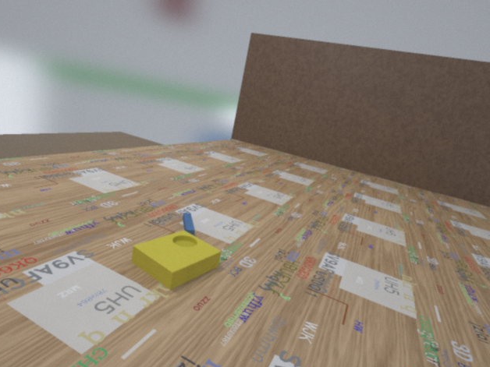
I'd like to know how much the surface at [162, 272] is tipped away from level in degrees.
90
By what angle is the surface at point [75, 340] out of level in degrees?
0
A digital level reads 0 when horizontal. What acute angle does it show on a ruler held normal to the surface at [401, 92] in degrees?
0
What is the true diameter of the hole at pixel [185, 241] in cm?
2.9
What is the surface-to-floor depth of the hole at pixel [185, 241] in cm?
0.6
